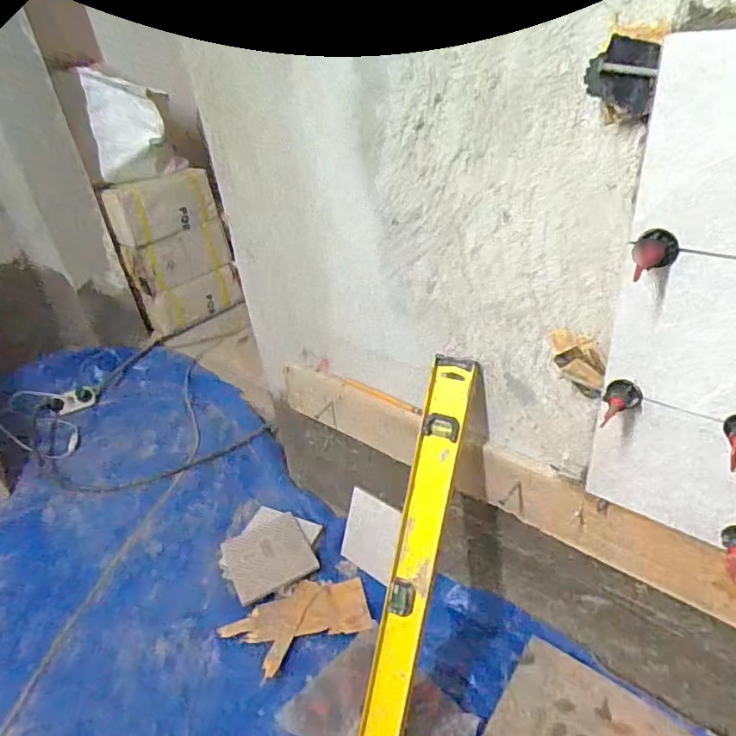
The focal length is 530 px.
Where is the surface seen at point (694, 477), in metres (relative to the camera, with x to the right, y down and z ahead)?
(0.316, 0.107, 0.514)

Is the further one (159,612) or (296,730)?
(159,612)

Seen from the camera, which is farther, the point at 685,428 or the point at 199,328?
the point at 199,328

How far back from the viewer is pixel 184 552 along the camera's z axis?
1085 mm

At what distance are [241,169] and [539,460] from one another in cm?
57.2

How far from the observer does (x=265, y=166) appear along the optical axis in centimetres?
73.4

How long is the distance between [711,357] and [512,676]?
1.926ft

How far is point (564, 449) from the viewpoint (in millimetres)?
623

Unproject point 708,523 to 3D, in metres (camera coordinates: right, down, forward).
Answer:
(0.337, 0.154, 0.524)

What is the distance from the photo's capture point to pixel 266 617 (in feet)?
3.053

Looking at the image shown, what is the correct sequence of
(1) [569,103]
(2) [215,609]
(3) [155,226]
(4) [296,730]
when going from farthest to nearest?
(3) [155,226] → (2) [215,609] → (4) [296,730] → (1) [569,103]

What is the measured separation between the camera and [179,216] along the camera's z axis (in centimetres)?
166.2

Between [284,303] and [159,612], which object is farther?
[159,612]

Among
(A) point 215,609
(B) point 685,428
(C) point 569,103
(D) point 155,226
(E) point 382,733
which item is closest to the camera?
(C) point 569,103

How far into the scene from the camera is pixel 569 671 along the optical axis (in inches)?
30.77

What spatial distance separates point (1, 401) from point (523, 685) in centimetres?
135.4

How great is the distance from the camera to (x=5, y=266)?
1487mm

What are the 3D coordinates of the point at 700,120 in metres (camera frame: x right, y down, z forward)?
(0.236, -0.176, 0.376)

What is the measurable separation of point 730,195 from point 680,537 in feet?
1.188

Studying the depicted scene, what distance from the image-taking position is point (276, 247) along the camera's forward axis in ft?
2.602

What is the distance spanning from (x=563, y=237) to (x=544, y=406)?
0.203 metres

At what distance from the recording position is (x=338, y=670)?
0.825 meters

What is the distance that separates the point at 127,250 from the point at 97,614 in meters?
1.072
